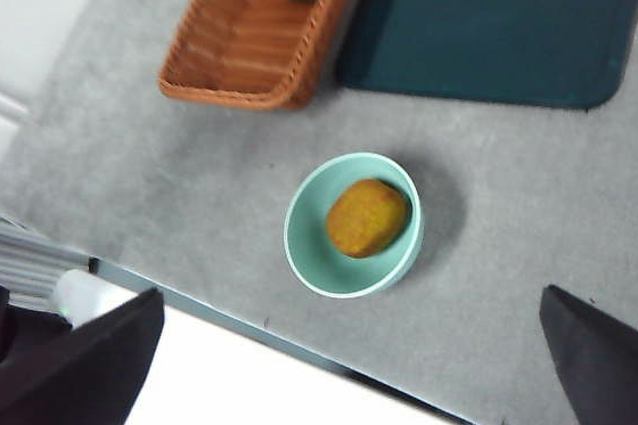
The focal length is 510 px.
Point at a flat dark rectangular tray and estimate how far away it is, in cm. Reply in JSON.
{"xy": [497, 22], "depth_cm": 47.4}
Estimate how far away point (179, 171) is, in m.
0.59
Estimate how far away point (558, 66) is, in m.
0.43
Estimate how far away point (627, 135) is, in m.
0.39
